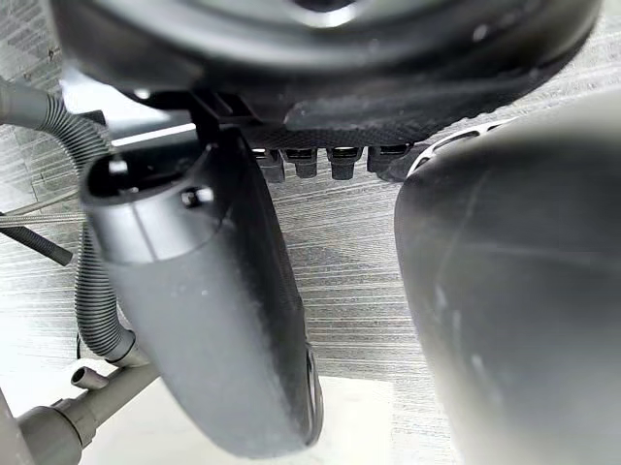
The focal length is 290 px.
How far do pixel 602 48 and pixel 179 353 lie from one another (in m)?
0.75

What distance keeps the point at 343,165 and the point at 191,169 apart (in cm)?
8.1

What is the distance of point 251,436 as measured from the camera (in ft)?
0.24

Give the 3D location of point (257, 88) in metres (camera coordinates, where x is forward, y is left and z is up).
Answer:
(0.053, 0.011, 0.027)

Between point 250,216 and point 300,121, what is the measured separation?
24 millimetres

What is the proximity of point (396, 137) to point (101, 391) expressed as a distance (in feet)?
1.93

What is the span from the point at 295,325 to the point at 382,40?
2.68 inches

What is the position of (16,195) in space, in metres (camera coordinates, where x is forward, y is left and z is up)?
(0.807, 0.854, 0.120)

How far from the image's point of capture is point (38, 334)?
912 mm

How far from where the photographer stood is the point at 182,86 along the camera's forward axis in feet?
0.17

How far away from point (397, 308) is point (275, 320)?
0.66m

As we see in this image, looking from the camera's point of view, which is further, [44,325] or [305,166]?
[44,325]

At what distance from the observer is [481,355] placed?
5.15 inches

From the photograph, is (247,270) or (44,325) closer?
(247,270)

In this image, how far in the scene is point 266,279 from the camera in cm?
6.9

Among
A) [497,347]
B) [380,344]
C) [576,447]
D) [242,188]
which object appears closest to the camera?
[242,188]

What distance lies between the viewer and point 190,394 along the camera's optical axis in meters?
0.07

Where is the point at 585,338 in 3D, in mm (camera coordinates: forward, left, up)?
(94, -88, -33)

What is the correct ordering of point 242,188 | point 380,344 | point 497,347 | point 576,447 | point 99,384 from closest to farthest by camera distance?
1. point 242,188
2. point 576,447
3. point 497,347
4. point 99,384
5. point 380,344

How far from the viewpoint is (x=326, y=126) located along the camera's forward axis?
2.64 inches

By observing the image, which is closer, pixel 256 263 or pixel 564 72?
pixel 256 263

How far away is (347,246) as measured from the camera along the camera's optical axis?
0.68m

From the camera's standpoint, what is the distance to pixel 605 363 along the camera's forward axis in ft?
0.29
